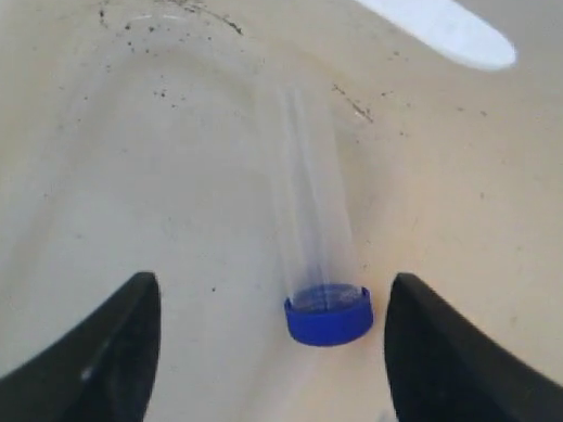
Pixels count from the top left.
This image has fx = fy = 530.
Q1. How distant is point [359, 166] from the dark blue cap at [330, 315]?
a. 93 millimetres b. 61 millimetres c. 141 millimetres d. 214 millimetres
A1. b

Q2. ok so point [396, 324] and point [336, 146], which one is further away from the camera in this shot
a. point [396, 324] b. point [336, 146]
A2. b

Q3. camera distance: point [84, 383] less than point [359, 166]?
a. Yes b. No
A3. a

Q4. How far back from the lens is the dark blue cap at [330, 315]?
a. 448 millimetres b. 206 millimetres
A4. b

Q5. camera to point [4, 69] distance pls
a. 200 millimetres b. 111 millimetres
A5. a

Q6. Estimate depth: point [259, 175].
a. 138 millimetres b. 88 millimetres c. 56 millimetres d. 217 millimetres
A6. d

